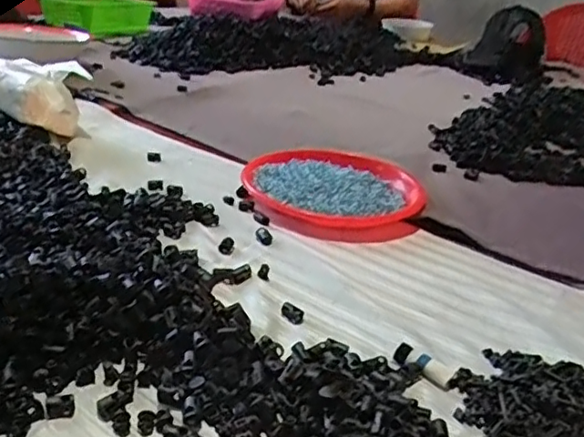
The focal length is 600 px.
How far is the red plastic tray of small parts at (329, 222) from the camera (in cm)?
77.7
